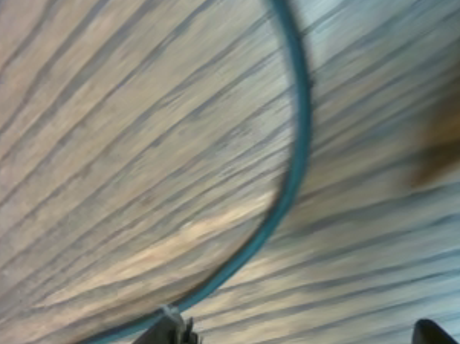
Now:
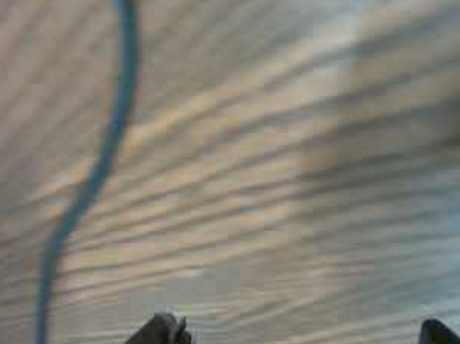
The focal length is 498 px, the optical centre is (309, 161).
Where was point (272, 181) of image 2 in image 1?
[340, 277]
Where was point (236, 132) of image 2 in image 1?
[303, 228]
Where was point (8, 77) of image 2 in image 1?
[47, 175]
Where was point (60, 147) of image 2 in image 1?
[97, 246]
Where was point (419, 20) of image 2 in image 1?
out of view
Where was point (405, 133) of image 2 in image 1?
out of view
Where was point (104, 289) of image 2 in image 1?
out of view
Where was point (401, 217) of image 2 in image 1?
out of view
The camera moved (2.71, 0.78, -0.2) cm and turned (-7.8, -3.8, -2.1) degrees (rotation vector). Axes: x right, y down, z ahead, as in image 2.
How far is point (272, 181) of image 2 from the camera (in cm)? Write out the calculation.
Same point in image 1: (340, 277)
Lens distortion: small
Corrected for the turn = (340, 277) rotated by (7.8, 3.8, 2.1) degrees = (369, 209)
Disparity in x = 369 - 272 = 97 px
Pixels from centre = 369 - 309 = 60 px
Depth = (focal length × move right - pixels from centre × move ahead) / disparity = (498 × 2.71 - 60 × (-0.2)) / 97 = (1349.58 - (-12)) / 97 = 1361.58 / 97 = 14.0 cm
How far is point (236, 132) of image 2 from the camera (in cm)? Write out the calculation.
Same point in image 1: (303, 228)
Lens distortion: small
Corrected for the turn = (303, 228) rotated by (7.8, 3.8, 2.1) degrees = (335, 160)
Disparity in x = 335 - 236 = 99 px
Pixels from centre = 335 - 309 = 26 px
Depth = (focal length × move right - pixels from centre × move ahead) / disparity = (498 × 2.71 - 26 × (-0.2)) / 99 = (1349.58 - (-5.2)) / 99 = 1354.78 / 99 = 13.7 cm
